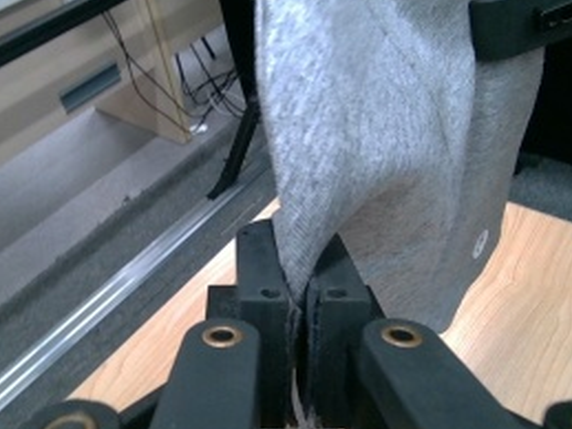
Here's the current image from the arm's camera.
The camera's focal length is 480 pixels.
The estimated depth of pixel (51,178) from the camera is 1680 millimeters.
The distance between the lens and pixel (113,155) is 1743 millimeters.
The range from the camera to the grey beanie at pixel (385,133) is 114 millimeters.
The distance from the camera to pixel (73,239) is 1439 millimeters.
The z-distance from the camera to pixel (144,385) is 452 millimeters.
